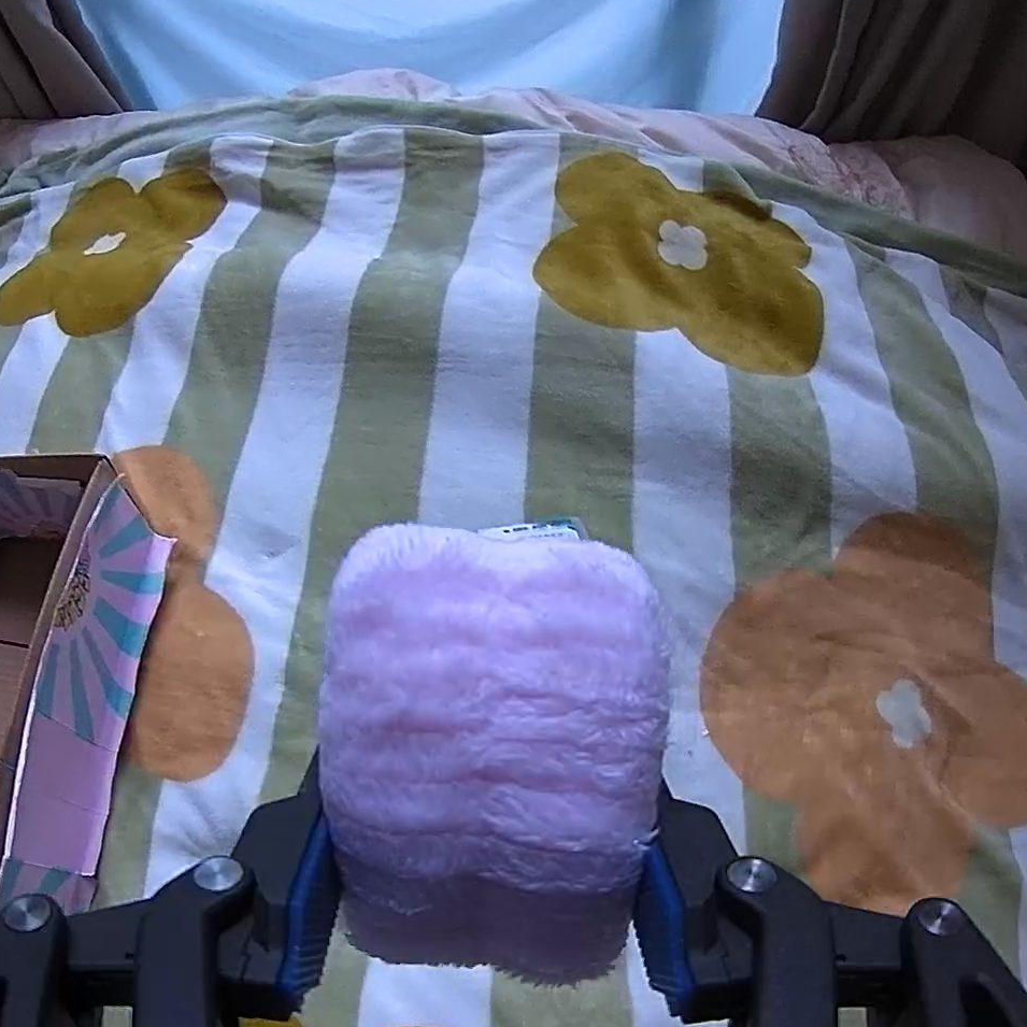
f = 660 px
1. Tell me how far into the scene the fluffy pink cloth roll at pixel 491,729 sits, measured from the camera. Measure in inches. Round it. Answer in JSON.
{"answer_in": 3}
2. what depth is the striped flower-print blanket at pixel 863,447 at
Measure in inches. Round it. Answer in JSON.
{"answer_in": 15}
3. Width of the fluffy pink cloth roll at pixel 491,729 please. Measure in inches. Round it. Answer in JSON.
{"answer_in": 2}
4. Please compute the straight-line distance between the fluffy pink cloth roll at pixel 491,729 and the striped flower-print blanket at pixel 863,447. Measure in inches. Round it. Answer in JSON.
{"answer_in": 17}
